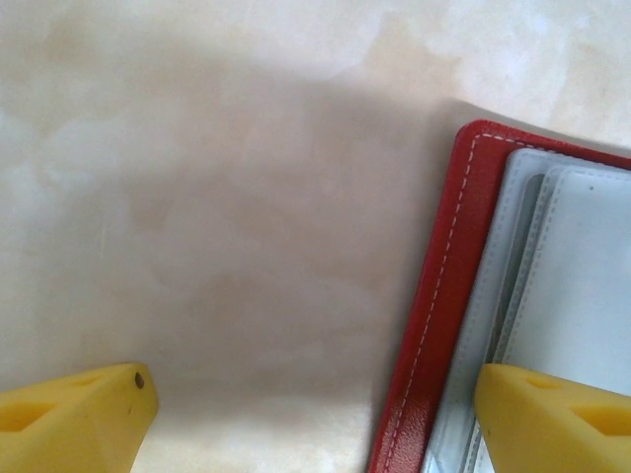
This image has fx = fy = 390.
**Question:** Please tell me the depth of the spot at <493, 446> as seen from the camera. I need it in centimeters. Tell me briefly.
**Answer:** The z-distance from the camera to the spot at <493, 446> is 8.7 cm.

**Question:** how far between the spot at <441, 64> and the spot at <326, 85>
I need it in centimeters. Tell me briefly.
**Answer:** The distance of the spot at <441, 64> from the spot at <326, 85> is about 2.7 cm.

**Question:** What is the depth value of the spot at <226, 432> (centimeters)? Tell me briefly.
**Answer:** The spot at <226, 432> is at a depth of 9.6 cm.

